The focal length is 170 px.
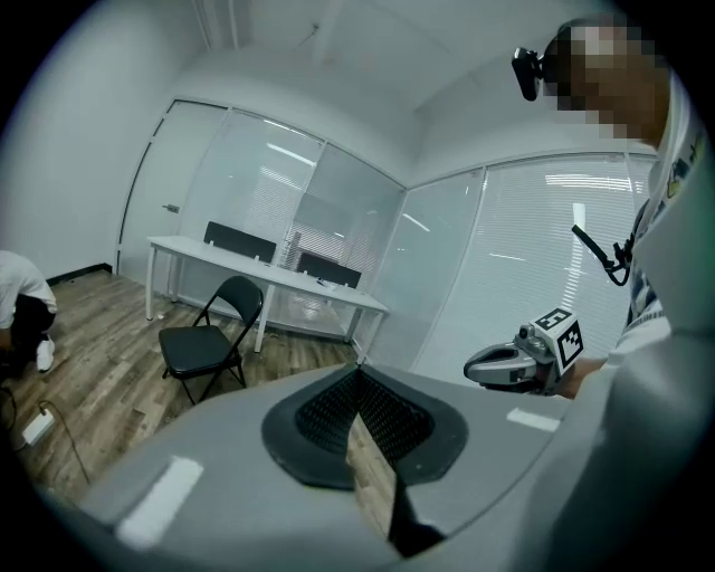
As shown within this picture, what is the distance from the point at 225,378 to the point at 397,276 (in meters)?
1.89

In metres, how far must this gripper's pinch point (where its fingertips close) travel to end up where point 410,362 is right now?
1.55

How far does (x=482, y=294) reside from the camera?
3.419 ft

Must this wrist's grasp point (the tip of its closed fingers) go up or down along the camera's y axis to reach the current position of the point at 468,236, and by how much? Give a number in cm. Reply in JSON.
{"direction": "up", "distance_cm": 44.6}

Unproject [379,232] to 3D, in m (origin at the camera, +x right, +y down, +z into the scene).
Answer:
(0.312, -0.670, 2.184)

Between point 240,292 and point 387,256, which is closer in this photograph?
point 240,292

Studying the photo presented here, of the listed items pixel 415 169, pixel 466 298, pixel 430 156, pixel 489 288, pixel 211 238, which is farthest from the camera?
pixel 415 169

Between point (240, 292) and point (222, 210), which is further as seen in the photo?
point (222, 210)

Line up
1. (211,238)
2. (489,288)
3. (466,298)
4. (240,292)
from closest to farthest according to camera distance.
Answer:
(240,292) < (489,288) < (466,298) < (211,238)

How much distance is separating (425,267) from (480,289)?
61.1cm

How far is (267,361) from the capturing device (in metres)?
1.35

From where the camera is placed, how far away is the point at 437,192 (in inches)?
64.90

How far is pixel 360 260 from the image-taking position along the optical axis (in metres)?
2.17

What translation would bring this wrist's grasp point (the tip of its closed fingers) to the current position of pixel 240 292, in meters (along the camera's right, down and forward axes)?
(-0.683, 0.000, 0.767)

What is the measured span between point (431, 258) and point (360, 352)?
140.8 cm

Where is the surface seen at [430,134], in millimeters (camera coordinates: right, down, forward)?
(1134, -2258, 1938)

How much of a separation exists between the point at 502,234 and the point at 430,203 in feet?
3.06

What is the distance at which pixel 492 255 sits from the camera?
1032mm

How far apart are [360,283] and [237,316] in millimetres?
1599

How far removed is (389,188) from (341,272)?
51.78 inches

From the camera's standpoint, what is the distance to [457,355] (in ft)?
3.50

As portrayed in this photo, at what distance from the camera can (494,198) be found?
1061 millimetres

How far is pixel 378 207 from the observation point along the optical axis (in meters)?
2.10

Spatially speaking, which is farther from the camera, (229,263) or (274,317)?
(274,317)

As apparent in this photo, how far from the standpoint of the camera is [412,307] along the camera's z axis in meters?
1.59

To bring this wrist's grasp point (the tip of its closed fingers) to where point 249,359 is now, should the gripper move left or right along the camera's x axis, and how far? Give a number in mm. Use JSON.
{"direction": "left", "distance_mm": 942}

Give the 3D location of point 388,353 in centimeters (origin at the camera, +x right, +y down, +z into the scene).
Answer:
(34.3, 75.0, 169.4)
